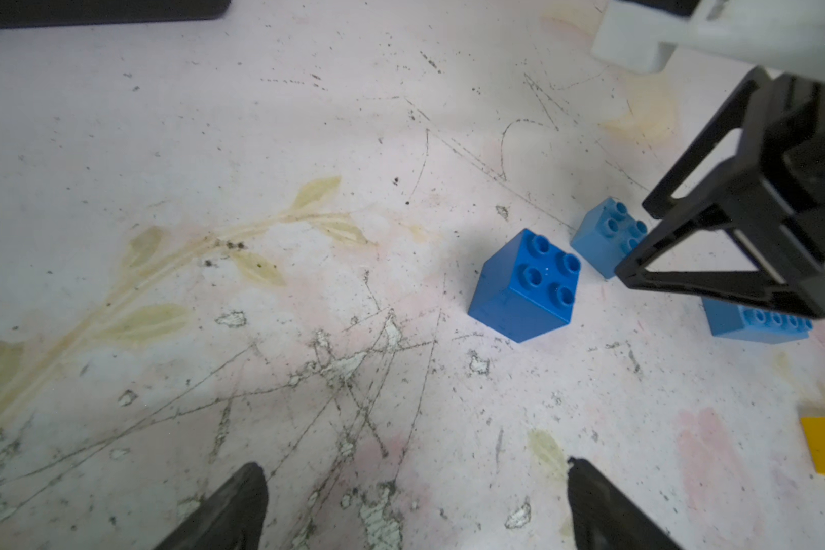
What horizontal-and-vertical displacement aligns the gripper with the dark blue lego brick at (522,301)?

right: 45 mm, up: 18 mm

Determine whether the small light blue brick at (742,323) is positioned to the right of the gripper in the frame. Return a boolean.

true

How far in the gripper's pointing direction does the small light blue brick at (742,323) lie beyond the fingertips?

118 mm

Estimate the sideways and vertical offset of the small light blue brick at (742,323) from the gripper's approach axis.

right: 203 mm, down: 26 mm

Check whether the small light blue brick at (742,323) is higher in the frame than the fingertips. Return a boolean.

true

